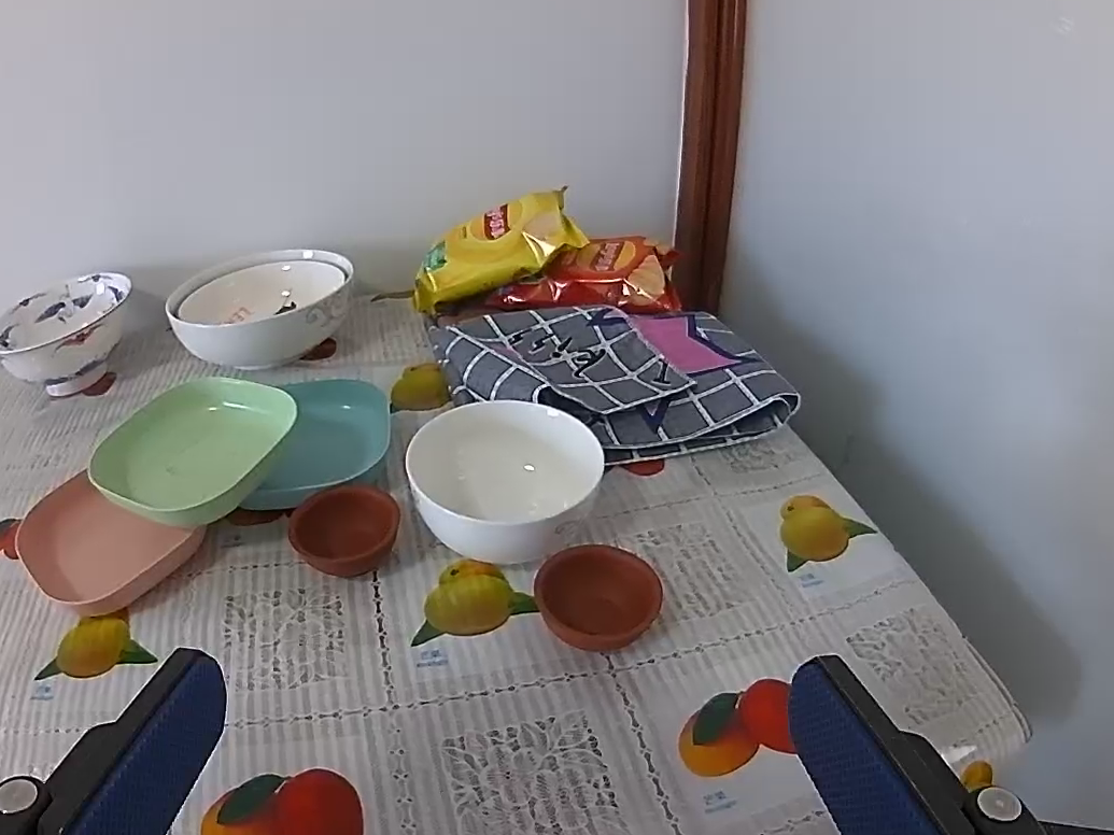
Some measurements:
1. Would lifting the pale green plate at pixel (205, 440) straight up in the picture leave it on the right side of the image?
no
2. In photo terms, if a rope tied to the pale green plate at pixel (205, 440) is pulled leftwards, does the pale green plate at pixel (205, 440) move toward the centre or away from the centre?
away from the centre
